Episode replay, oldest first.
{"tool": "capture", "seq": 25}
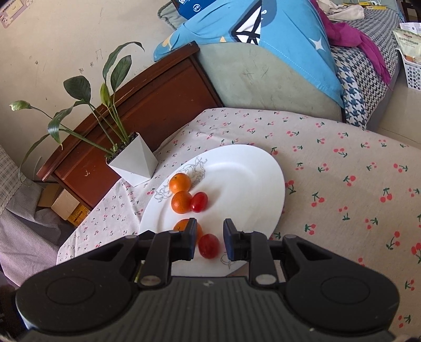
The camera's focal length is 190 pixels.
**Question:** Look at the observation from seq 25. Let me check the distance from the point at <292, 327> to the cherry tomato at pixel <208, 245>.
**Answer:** About 0.151 meters

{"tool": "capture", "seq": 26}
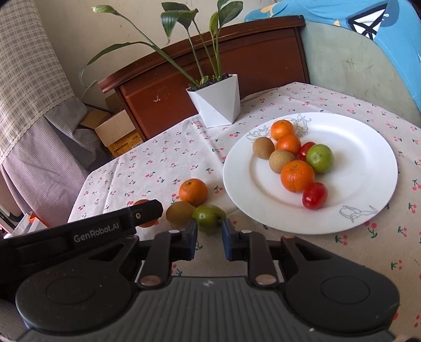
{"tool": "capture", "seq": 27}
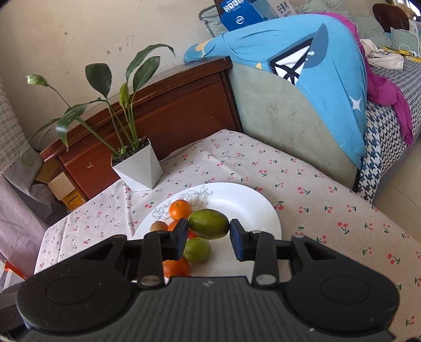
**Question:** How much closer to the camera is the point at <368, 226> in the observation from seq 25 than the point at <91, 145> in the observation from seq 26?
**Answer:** 0.372 meters

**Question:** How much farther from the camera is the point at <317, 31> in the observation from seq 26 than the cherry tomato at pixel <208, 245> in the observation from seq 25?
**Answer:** 0.116 meters

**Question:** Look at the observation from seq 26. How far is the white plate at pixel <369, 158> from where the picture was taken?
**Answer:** About 0.160 meters

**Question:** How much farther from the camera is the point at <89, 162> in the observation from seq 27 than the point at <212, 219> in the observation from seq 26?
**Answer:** 0.234 meters

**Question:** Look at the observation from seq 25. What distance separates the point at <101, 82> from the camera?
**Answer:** About 0.649 meters

